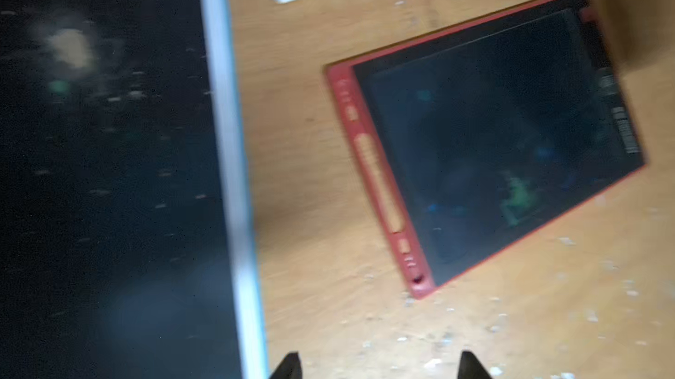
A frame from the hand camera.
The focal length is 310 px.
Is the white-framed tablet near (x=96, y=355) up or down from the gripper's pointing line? Go down.
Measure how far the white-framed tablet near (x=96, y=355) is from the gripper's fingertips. I'd put it at 0.142m.
